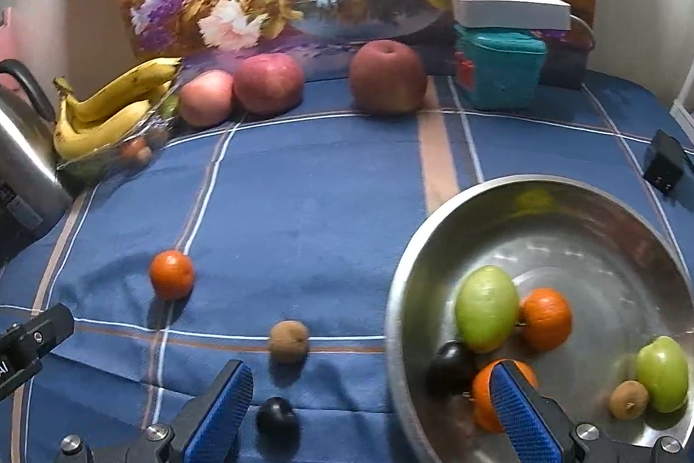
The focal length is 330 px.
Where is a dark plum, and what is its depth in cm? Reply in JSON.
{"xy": [276, 418], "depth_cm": 16.4}
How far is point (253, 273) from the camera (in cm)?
22.8
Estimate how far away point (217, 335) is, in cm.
20.8
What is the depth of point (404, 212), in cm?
23.7
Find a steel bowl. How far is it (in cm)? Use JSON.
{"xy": [612, 226], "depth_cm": 20.2}
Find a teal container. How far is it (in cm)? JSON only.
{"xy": [499, 60], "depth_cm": 24.5}
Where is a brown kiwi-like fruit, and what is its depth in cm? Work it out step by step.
Pixel: (288, 341)
Opposite edges: (268, 342), (309, 342)
Size in the image = 309 - 268 = 41 px
Physical size ≈ 2.4 cm
Distance = focal length * physical size / size in the image = 330 * 2.4 / 41 = 19.3 cm
